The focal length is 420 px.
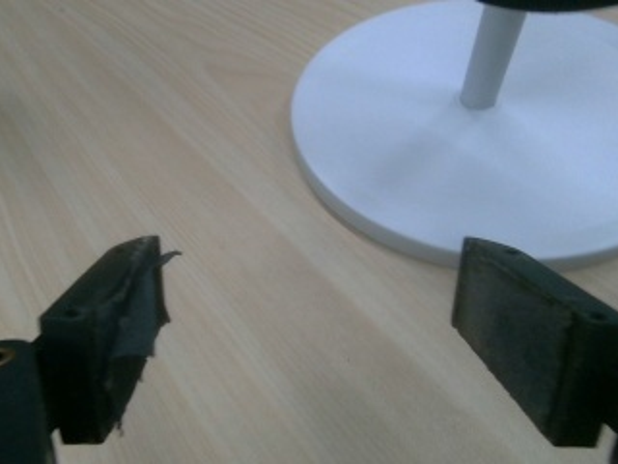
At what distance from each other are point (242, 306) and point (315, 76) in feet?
0.50

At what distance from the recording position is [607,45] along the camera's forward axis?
264 millimetres

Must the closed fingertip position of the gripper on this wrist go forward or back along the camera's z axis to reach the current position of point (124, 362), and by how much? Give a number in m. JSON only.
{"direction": "back", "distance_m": 0.040}

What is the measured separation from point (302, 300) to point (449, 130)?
0.402 feet

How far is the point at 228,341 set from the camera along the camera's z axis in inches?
7.13

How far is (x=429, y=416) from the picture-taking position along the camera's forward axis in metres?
0.16

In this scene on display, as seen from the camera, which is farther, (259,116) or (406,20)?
(406,20)

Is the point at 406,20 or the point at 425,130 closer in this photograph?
the point at 425,130

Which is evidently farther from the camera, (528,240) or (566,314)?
(528,240)

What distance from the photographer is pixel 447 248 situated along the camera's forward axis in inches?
7.44

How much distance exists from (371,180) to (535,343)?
0.14m

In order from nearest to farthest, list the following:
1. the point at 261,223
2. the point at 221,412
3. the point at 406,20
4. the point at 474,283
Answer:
1. the point at 474,283
2. the point at 221,412
3. the point at 261,223
4. the point at 406,20

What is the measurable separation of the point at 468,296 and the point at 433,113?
164 mm

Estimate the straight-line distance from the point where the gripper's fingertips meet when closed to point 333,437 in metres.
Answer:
0.09

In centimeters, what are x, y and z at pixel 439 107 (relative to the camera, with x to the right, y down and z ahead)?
(7.2, -7.0, 24.2)

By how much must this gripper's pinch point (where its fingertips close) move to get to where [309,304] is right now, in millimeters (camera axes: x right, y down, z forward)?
(2, 26, 76)

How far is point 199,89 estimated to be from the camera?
0.28m

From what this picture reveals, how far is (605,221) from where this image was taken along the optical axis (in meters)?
0.20

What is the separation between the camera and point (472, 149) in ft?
0.73

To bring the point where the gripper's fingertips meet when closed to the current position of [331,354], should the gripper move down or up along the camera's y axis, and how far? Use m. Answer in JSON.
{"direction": "down", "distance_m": 0.044}

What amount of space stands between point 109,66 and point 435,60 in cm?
23.4

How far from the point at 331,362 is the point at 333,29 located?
0.793ft

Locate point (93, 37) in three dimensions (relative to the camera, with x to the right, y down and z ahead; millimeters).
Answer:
(-179, -162, 332)

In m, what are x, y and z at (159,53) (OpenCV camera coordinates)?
(-0.115, -0.137, 0.311)

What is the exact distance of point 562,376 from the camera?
74 millimetres

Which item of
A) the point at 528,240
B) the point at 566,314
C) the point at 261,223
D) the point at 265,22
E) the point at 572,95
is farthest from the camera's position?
the point at 265,22

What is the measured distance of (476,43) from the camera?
21.7cm
